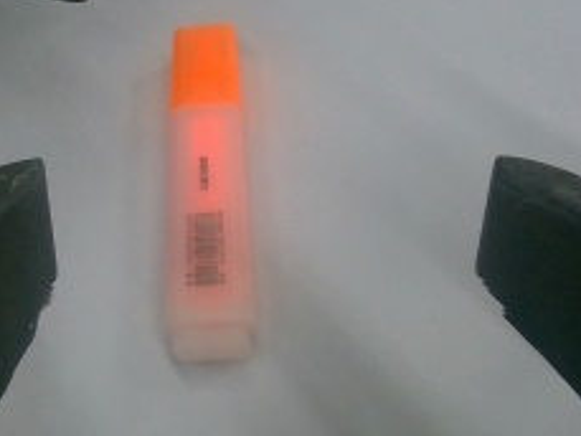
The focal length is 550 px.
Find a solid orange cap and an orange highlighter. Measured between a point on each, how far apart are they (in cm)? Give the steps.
Solid orange cap: at (204, 44), depth ≈ 19.8 cm
Orange highlighter: at (211, 292), depth ≈ 14.7 cm
Offset in the image plane ≈ 8.0 cm
Depth offset = 19.8 − 14.7 = 5.1 cm
Straight-line distance = √(offset in the image plane² + depth offset²) = √(8.0² + 5.1²) = 9.5 cm
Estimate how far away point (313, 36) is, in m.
0.219
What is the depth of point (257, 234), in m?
0.173
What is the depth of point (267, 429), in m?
0.141
